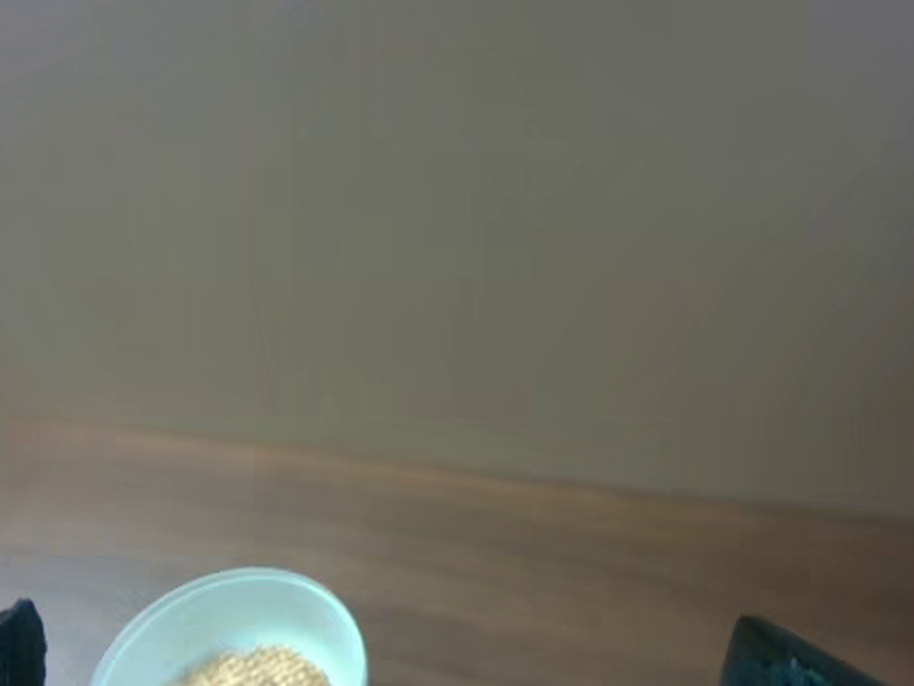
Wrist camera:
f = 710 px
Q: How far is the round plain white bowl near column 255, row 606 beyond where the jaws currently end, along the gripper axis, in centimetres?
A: About 31.9 centimetres along the axis.
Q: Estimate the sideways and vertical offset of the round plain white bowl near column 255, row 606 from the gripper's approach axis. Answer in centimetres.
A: Go 9.5 centimetres to the left and 27.7 centimetres down.
